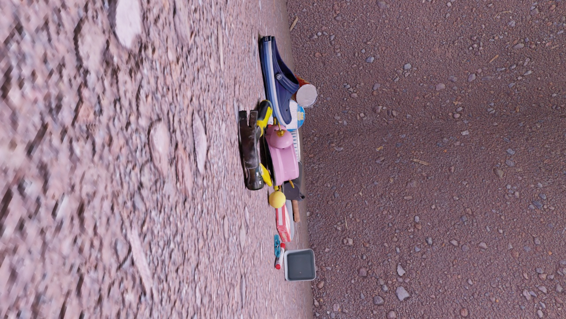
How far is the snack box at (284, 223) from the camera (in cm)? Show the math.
Edge pixels: (284, 204), (288, 242)
Actual span across the line of sight ~ 10.8 cm
Apparent span = sqrt((288 - 284)**2 + (242 - 204)**2) = 38 px
Focal length ~ 410 px
Distance from the camera = focal length * actual span / apparent span = 410 * 10.8 / 38 = 116.5 cm
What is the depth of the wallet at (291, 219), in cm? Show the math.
Edge pixels: (287, 200), (292, 239)
Actual span across the line of sight ~ 12.7 cm
Apparent span = sqrt((292 - 287)**2 + (239 - 200)**2) = 39 px
Distance from the camera = focal length * actual span / apparent span = 410 * 12.7 / 39 = 133.5 cm
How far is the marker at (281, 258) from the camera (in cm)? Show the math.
Edge pixels: (282, 242), (278, 269)
Actual span across the line of sight ~ 6.9 cm
Apparent span = sqrt((282 - 278)**2 + (269 - 242)**2) = 27 px
Distance from the camera = focal length * actual span / apparent span = 410 * 6.9 / 27 = 104.8 cm
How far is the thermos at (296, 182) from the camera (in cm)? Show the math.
Edge pixels: (298, 162), (301, 200)
Actual span across the line of sight ~ 12.8 cm
Apparent span = sqrt((301 - 298)**2 + (200 - 162)**2) = 38 px
Distance from the camera = focal length * actual span / apparent span = 410 * 12.8 / 38 = 138.1 cm
